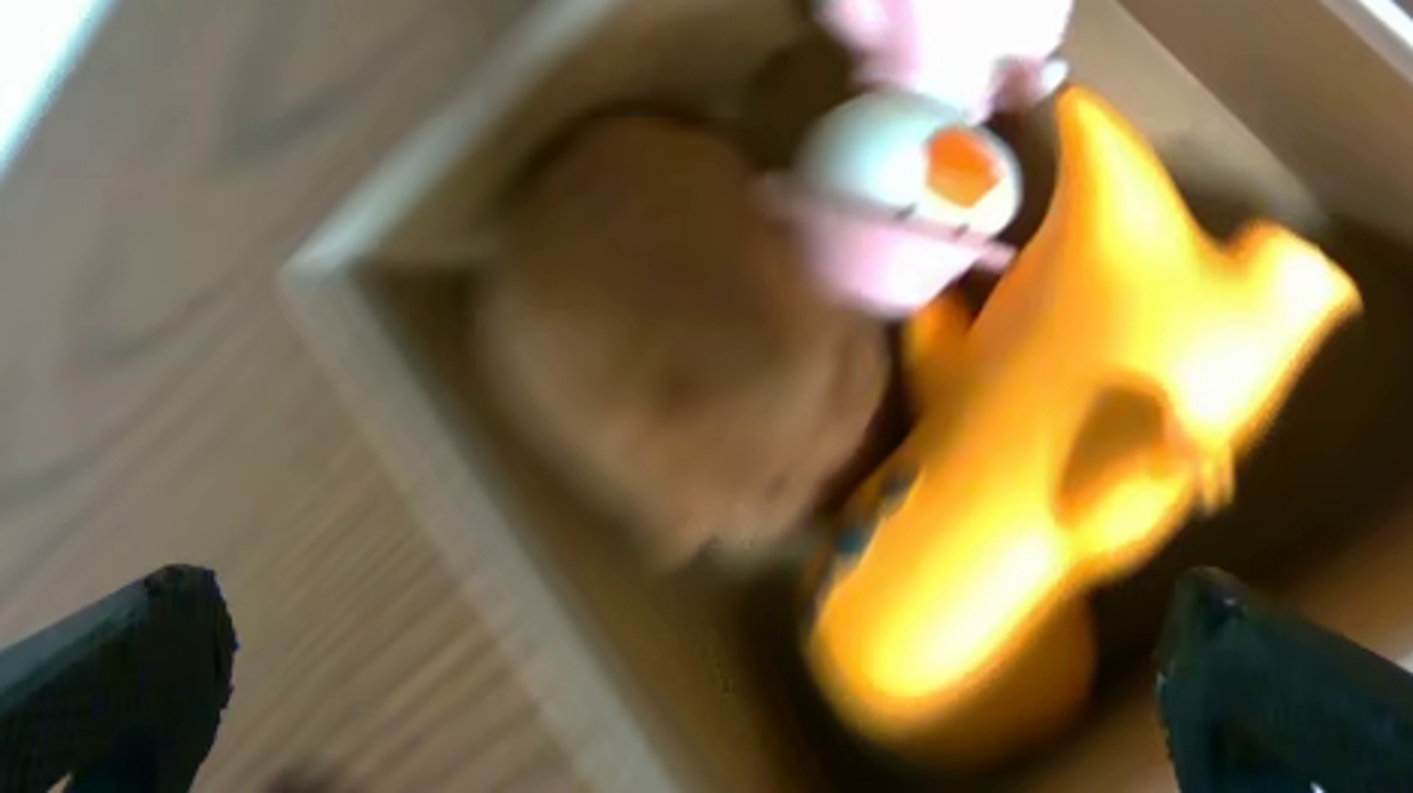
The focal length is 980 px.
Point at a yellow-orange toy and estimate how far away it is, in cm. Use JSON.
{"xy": [1101, 390], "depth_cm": 19.0}
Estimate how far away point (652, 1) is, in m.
0.22
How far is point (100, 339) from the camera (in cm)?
38.2
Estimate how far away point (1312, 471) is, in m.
0.23
